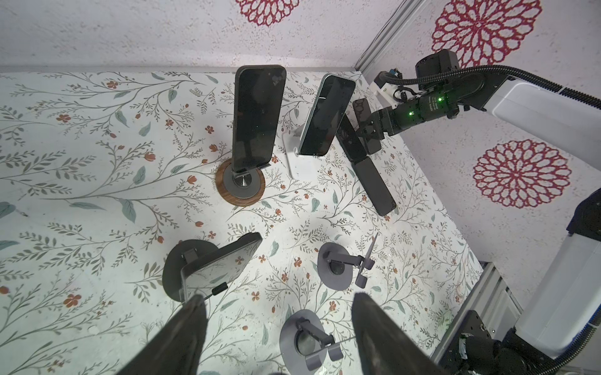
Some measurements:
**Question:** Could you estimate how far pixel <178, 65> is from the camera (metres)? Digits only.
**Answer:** 0.465

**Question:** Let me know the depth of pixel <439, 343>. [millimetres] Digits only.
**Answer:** 447

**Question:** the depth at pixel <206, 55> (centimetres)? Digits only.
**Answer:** 48.4

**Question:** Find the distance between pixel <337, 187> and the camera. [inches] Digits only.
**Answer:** 19.6

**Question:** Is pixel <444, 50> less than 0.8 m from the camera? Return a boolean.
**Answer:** True

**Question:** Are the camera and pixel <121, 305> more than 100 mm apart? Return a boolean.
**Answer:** True

